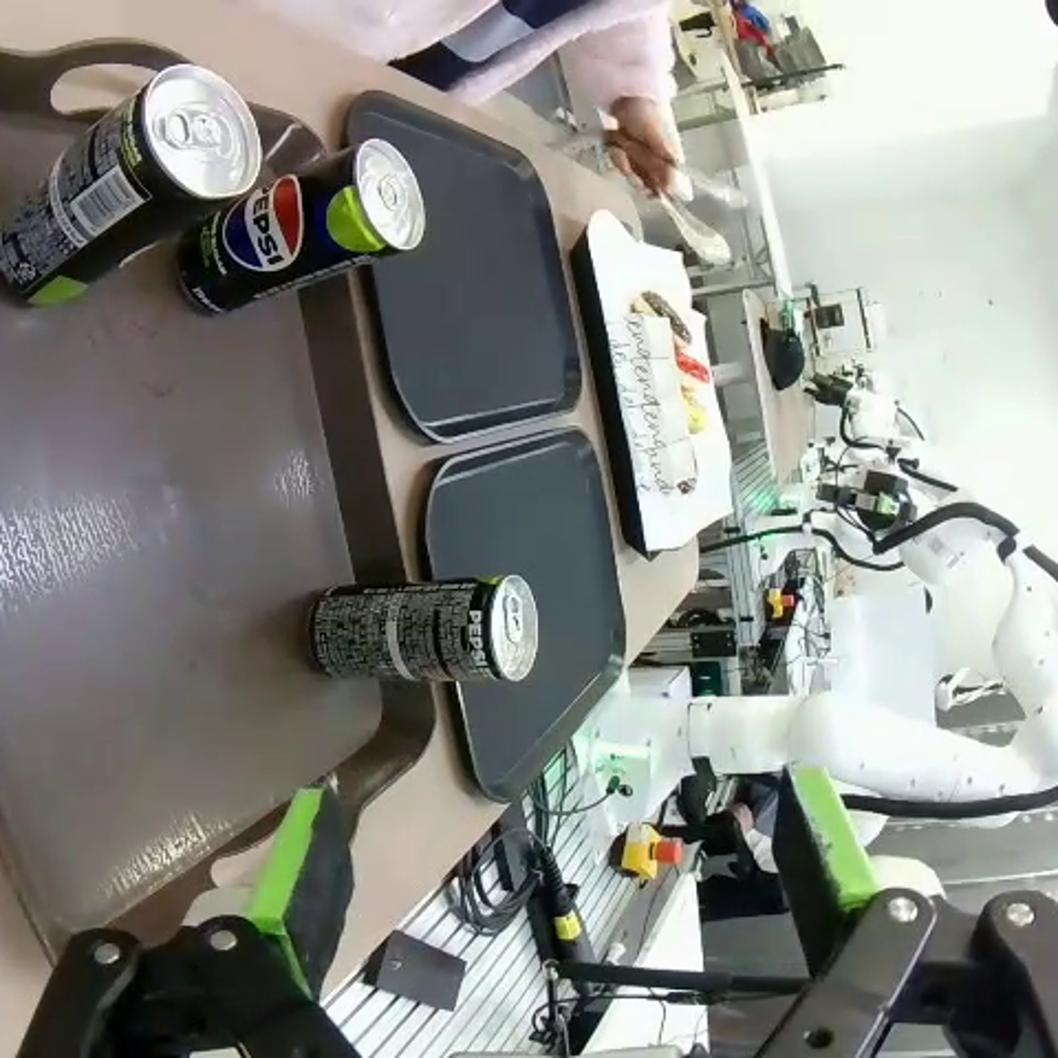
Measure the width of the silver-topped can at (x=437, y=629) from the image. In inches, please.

1.9 inches

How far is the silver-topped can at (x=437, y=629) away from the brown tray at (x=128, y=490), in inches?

6.2 inches

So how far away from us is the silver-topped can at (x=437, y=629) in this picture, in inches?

15.0 inches

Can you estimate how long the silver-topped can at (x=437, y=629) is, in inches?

4.8 inches

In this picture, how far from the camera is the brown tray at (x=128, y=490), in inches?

13.0 inches

